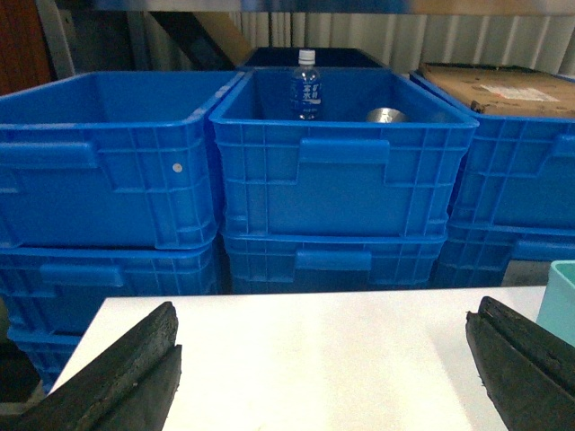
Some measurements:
gap fingertips the blue box at x=340, y=175	357mm
